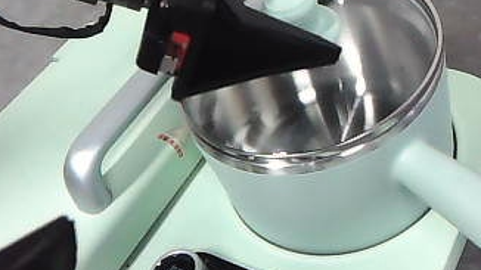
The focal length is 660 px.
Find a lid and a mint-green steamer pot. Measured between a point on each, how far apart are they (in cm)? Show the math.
Lid: pixel (385, 40), depth ≈ 40.8 cm
Mint-green steamer pot: pixel (329, 158), depth ≈ 33.1 cm
Gap across the image ≈ 7.3 cm
Depth gap = 40.8 − 33.1 = 7.7 cm
Straight-line distance = √(gap across the image² + depth gap²) = √(7.3² + 7.7²) = 10.6 cm
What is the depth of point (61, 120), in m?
0.480
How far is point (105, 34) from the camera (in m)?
0.547
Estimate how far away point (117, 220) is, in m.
0.409
